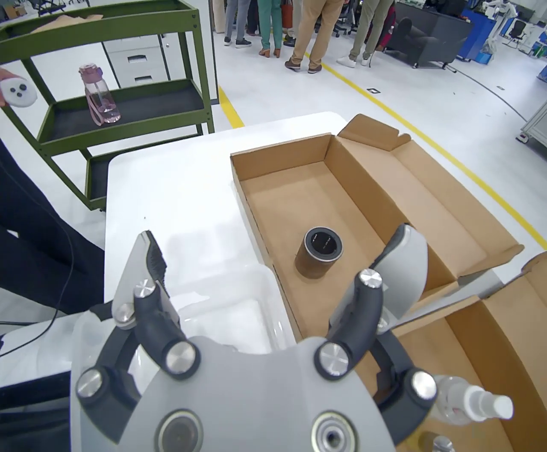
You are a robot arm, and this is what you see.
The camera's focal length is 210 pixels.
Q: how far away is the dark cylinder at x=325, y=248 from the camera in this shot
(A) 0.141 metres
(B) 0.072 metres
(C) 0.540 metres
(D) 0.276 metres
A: (D)
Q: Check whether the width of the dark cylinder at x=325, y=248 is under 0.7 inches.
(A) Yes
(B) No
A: (B)
